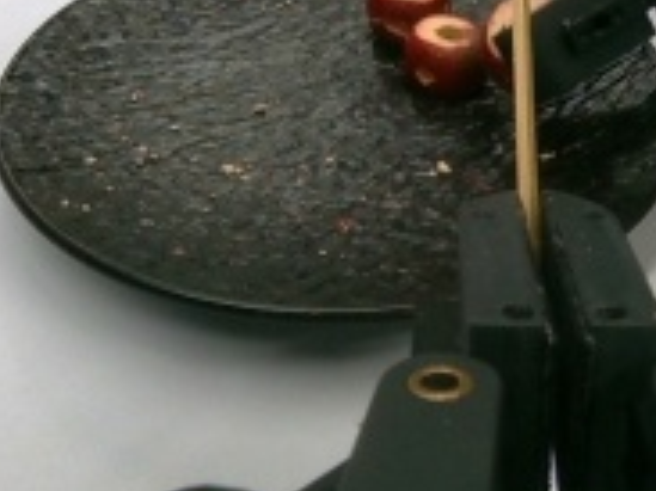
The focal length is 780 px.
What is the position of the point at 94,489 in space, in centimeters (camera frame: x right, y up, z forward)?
(-4.8, -5.2, 17.7)

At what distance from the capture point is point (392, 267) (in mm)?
196

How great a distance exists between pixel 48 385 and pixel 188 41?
13.3 centimetres

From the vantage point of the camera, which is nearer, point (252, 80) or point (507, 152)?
point (507, 152)

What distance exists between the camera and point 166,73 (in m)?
0.265

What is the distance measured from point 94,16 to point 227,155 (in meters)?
0.082

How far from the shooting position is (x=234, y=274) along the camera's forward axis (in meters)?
0.192

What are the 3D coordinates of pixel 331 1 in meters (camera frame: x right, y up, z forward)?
(0.002, 0.093, 0.298)

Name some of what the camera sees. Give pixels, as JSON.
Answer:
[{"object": "wooden skewer", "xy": [517, 1]}]

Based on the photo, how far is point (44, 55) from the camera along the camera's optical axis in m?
0.258

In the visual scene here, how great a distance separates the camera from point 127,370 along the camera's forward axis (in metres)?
0.198

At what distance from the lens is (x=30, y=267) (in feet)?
0.740

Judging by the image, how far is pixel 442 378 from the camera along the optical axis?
0.073m

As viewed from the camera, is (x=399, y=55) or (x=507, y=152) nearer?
(x=507, y=152)

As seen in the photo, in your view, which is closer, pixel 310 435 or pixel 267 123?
pixel 310 435

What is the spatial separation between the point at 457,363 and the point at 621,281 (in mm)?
21

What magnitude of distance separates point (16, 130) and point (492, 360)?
18.8cm

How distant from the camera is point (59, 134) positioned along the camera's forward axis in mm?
233
